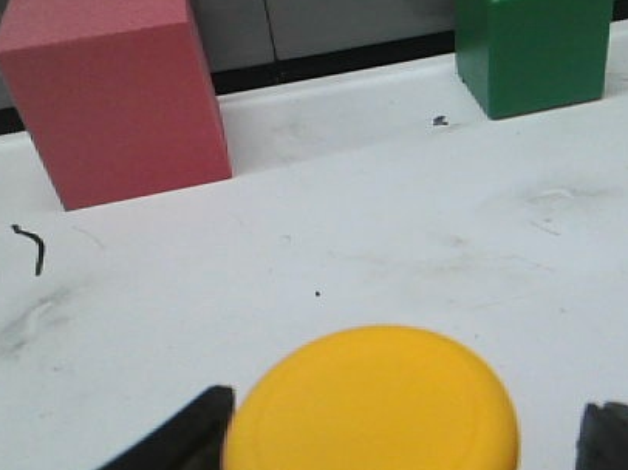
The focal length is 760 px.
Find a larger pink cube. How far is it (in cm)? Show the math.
Position in the image: (101, 59)
Endpoints: (16, 104), (205, 65)
Size in pixels = sqrt((205 - 16)**2 + (104 - 65)**2) = 193 px
Physical size ~ 6.0 cm
Distance from the camera = focal length * physical size / size in pixels = 760 * 6.0 / 193 = 23.6 cm
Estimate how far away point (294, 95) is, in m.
0.33
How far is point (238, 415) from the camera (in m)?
0.10
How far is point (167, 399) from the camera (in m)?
0.20
